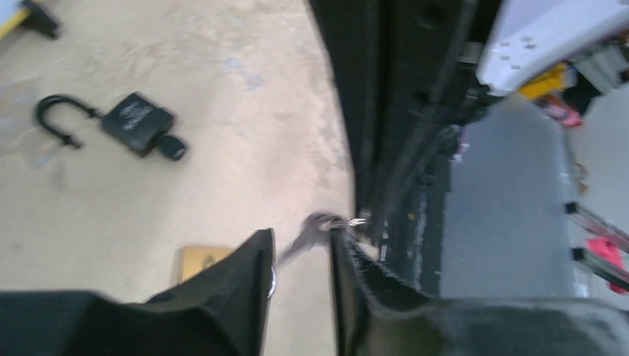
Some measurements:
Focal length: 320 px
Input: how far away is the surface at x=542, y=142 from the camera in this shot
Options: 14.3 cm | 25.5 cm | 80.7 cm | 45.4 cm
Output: 80.7 cm
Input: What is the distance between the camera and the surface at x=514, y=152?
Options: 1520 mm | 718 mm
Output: 718 mm
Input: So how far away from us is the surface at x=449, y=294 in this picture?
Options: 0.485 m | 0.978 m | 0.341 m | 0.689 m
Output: 0.485 m
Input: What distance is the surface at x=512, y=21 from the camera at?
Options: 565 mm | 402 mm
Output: 402 mm
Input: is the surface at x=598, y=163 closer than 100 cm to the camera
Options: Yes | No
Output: No
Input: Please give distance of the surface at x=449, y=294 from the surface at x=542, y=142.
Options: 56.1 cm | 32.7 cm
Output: 56.1 cm
